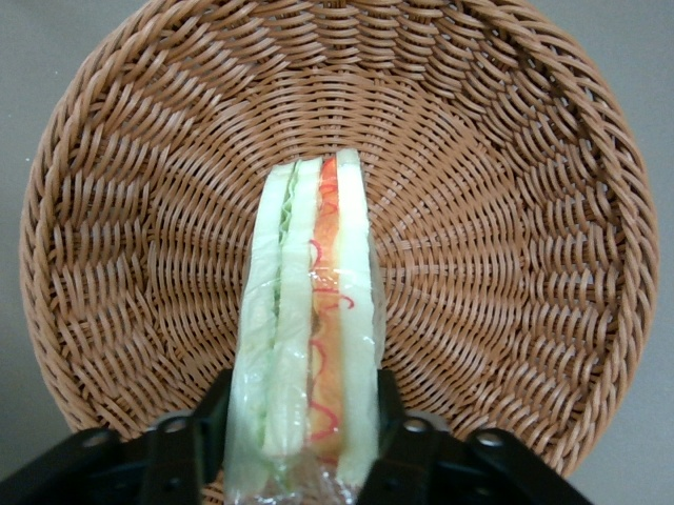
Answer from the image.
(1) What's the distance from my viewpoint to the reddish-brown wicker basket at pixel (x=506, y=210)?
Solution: 22.0 cm
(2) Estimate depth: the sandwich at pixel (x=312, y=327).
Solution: 14.7 cm
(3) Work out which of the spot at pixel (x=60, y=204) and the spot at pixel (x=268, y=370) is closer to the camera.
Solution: the spot at pixel (x=268, y=370)
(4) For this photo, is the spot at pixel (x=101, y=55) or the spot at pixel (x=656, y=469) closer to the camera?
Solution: the spot at pixel (x=101, y=55)
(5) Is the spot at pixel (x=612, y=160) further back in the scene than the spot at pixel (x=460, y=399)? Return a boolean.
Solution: false
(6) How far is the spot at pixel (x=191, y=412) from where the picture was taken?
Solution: 12.7 cm
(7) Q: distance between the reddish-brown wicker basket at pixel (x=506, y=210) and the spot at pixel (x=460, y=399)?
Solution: 11.0 cm
